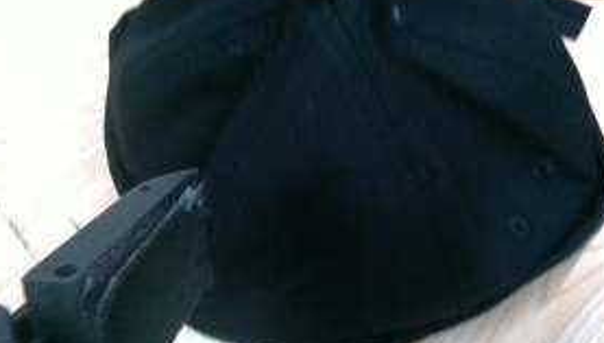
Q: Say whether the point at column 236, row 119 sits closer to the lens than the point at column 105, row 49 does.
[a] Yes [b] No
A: a
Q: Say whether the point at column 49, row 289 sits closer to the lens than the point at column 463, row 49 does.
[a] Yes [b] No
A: a
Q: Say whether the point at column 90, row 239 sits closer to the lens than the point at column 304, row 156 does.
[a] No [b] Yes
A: b
